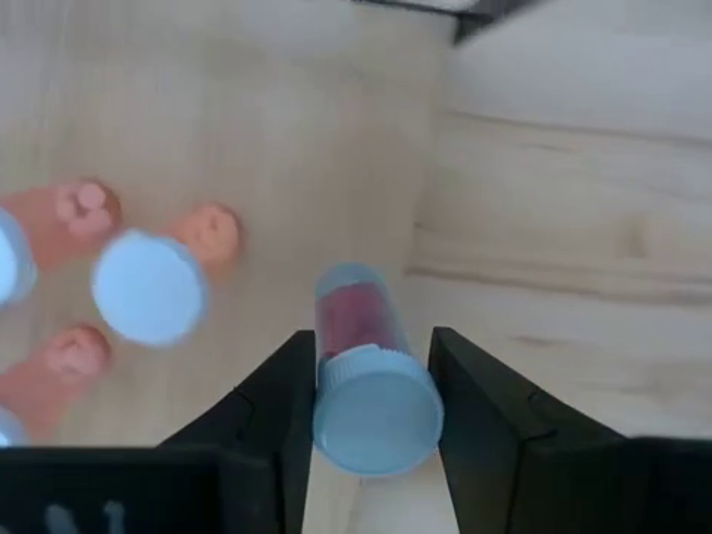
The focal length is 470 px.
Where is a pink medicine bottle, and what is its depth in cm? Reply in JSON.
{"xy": [378, 405], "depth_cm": 8.8}
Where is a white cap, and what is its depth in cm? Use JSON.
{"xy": [147, 284], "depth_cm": 11.3}
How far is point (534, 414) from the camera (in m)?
0.064
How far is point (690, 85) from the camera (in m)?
0.188
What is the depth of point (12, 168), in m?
0.176
